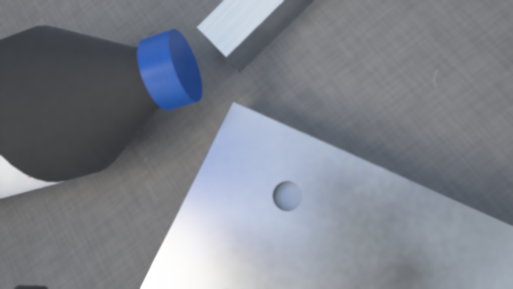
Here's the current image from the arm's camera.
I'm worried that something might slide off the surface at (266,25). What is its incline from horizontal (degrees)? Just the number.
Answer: 90
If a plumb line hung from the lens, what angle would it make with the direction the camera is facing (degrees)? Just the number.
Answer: 17
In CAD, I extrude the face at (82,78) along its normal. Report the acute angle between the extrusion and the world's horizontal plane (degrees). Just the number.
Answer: 59
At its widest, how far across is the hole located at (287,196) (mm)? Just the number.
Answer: 12
